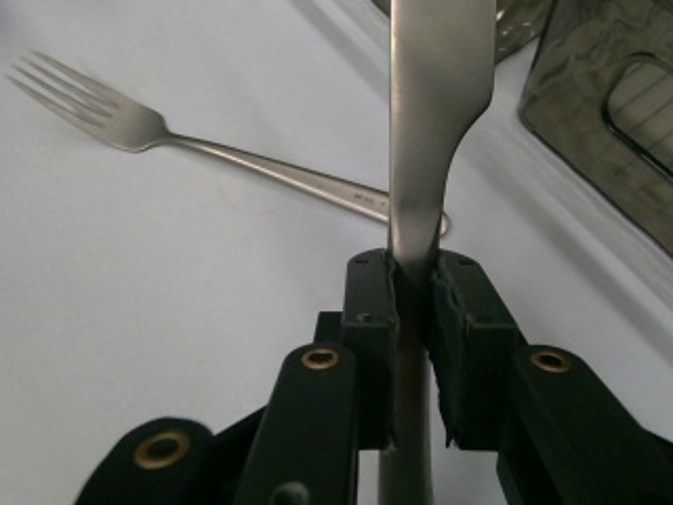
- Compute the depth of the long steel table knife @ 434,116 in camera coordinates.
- 8.8 centimeters
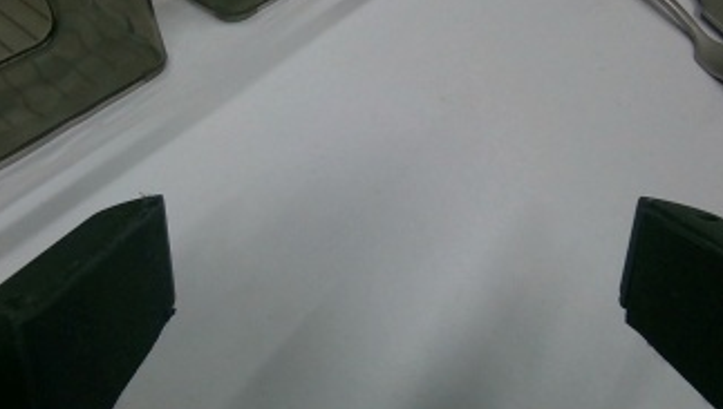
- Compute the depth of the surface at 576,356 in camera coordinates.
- 13.4 centimeters
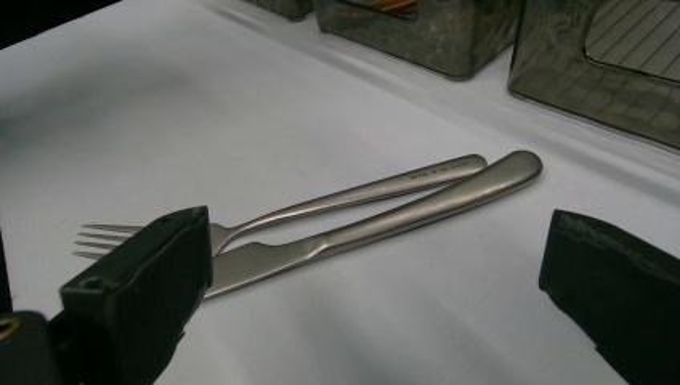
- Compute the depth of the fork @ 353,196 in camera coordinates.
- 17.1 centimeters
